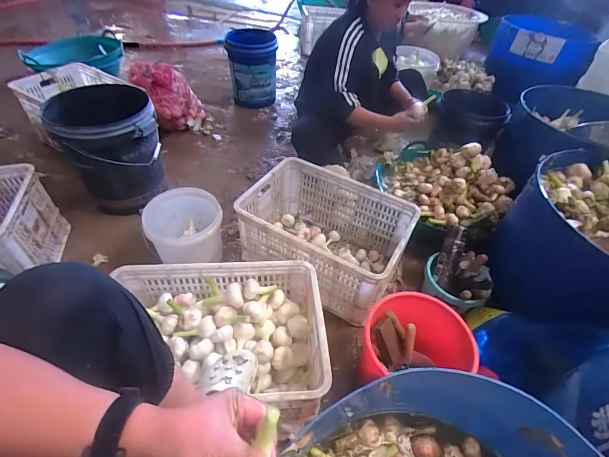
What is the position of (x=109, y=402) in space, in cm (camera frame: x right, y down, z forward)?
(-18.0, 16.0, 31.3)

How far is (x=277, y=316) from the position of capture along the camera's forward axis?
0.971 m

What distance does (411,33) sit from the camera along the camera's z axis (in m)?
2.068

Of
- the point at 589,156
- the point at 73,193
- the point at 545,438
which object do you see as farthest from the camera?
the point at 73,193

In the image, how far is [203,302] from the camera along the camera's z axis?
941mm

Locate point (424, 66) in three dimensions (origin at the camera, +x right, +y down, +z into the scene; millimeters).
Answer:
(657, -885, 1857)

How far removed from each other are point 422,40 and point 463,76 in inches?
13.38

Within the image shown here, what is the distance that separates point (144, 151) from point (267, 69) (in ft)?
3.652

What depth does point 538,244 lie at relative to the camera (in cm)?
101.2

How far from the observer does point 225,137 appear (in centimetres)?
198.2

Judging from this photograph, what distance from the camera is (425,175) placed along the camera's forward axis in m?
1.539

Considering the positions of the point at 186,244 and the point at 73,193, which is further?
the point at 73,193

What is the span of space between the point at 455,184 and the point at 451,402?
0.811m

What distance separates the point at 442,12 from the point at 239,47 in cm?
132.2

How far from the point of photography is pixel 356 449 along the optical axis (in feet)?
2.275

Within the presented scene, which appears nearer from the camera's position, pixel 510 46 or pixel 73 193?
pixel 73 193

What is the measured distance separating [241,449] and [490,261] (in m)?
1.077

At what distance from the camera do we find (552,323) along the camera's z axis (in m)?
0.892

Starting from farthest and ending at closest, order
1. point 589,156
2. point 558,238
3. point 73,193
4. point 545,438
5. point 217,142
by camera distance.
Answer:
point 217,142
point 73,193
point 589,156
point 558,238
point 545,438

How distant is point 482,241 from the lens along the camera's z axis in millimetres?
1221

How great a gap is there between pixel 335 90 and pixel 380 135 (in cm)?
52.7

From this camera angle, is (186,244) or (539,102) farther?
(539,102)

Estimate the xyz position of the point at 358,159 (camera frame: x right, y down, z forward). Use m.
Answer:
(0.279, -0.356, 1.755)
